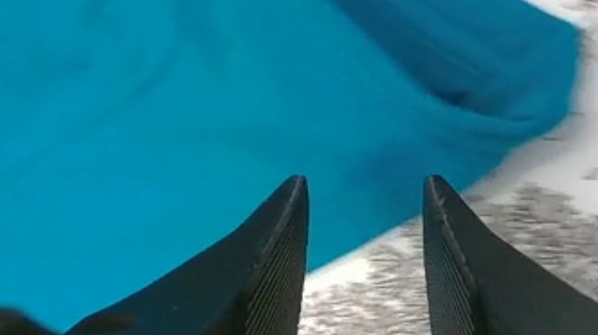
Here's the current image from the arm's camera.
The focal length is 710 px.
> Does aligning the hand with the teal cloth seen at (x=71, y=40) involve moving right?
no
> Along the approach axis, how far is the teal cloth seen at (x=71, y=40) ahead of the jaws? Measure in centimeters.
~7.0 centimeters
